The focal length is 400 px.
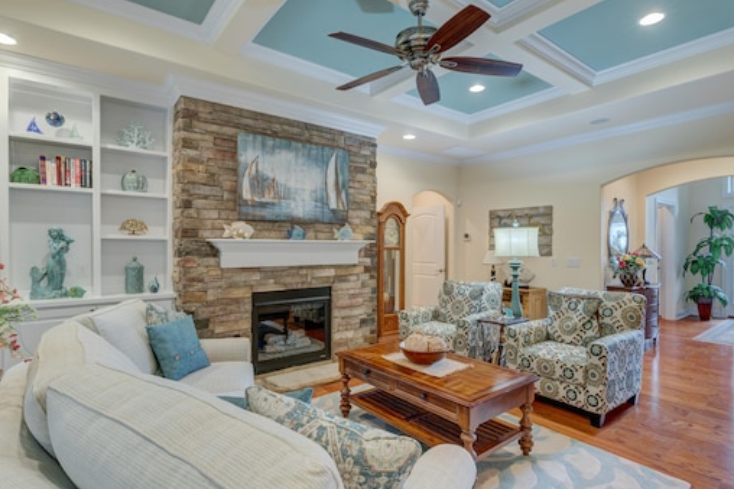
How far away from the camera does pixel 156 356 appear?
8.33 feet

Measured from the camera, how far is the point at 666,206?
7066 mm

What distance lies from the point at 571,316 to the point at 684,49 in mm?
2490

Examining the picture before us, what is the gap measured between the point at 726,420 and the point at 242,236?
4.38m

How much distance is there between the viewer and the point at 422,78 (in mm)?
2818

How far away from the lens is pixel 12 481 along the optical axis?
0.90 m

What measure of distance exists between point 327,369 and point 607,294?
9.42ft

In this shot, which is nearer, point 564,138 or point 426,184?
point 564,138

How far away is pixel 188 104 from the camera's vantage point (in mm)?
3766

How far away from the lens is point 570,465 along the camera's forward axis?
233 cm

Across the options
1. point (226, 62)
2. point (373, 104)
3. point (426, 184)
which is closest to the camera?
point (226, 62)

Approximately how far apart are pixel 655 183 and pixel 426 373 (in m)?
5.78

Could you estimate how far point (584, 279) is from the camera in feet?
16.1

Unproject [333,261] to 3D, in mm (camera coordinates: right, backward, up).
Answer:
(-378, -4610, -198)

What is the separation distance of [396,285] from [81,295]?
149 inches

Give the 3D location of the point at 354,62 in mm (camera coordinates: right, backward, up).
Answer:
(-105, -3832, 1709)

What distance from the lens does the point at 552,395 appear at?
312 centimetres

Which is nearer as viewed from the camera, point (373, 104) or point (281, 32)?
point (281, 32)

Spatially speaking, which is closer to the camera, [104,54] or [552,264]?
[104,54]

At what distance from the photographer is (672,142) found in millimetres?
4170

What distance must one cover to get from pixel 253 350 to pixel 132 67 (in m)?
2.75

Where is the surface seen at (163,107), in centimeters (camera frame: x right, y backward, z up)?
(-195, -402, 131)

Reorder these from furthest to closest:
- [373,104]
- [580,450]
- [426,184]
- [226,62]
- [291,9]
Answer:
[426,184] > [373,104] > [226,62] > [291,9] > [580,450]
